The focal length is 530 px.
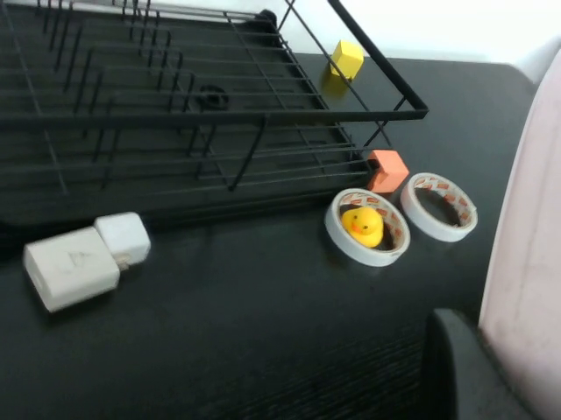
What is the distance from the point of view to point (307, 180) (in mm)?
599

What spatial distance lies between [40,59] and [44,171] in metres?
0.171

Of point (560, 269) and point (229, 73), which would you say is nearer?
point (560, 269)

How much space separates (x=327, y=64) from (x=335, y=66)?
7.0 centimetres

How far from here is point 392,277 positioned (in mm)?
560

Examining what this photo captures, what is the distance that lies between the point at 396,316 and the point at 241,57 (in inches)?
16.56

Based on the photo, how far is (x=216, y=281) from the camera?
0.473 meters

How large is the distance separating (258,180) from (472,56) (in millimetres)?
656

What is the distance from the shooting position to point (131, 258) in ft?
1.485

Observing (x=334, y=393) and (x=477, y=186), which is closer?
(x=334, y=393)

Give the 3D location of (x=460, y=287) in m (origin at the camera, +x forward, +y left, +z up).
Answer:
(0.589, -0.203, -0.078)

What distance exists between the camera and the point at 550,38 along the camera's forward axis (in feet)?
3.605

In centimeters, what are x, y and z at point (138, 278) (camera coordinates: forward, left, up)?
(44.9, 11.8, -5.2)

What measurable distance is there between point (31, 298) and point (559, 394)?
0.397 m

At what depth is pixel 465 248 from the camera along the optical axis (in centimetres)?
63.9

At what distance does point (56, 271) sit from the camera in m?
0.406

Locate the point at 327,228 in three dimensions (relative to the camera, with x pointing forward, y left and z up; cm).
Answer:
(56.8, -5.4, -1.3)

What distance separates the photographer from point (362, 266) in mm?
554

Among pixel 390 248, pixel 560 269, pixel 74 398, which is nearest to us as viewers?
pixel 560 269

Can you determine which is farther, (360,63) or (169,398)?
(360,63)

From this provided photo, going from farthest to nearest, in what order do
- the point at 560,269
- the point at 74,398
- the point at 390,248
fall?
the point at 390,248, the point at 74,398, the point at 560,269

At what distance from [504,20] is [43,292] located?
0.923m

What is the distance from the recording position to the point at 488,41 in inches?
39.55
